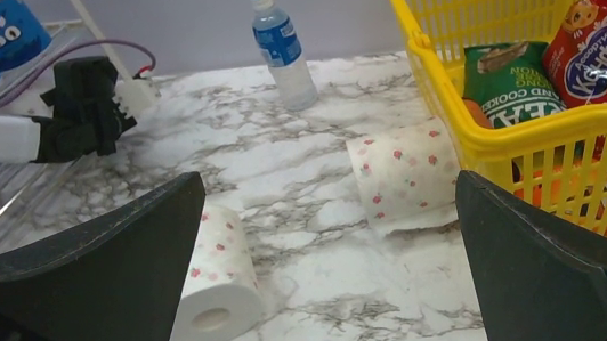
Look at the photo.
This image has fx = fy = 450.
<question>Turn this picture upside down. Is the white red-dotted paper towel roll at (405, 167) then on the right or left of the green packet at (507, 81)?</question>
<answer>right</answer>
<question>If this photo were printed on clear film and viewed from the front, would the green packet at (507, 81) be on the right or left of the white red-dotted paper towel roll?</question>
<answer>right</answer>
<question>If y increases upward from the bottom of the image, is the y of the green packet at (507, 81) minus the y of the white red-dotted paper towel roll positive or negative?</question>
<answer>positive</answer>
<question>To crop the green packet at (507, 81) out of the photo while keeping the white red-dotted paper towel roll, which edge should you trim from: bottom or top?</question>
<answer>top</answer>
